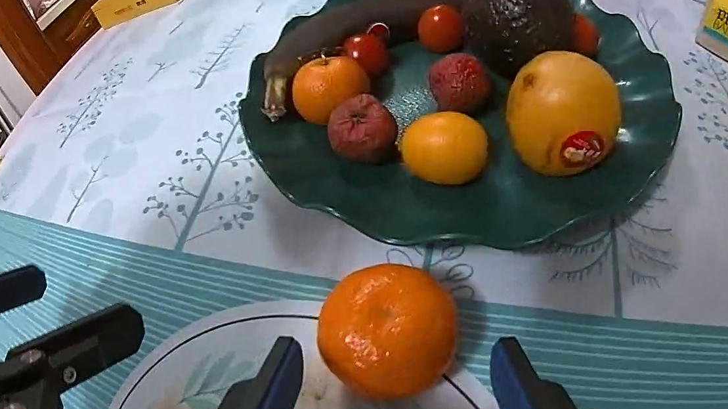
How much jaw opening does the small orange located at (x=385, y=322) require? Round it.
Roughly 0.04 meters.
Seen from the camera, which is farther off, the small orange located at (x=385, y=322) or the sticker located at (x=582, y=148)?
I'd go with the sticker.
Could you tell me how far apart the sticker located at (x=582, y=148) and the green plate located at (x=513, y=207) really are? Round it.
Estimated: 0.04 meters.
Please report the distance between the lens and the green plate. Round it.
Roughly 0.16 meters from the viewpoint.
